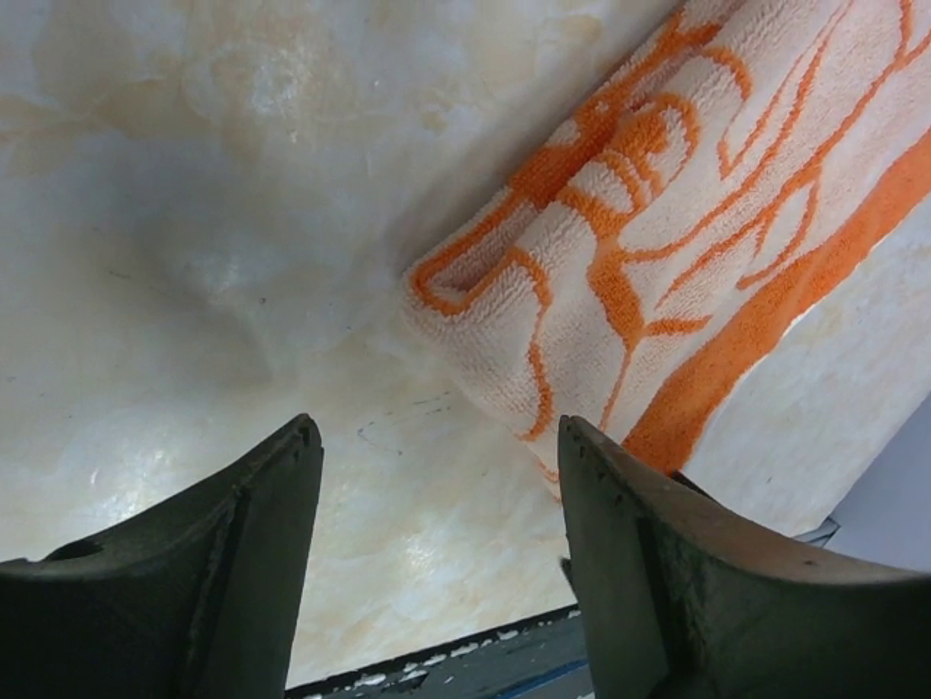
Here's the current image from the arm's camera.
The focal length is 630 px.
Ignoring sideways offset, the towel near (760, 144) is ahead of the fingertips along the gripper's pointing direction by 8.1 cm.
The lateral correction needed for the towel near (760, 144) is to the right.
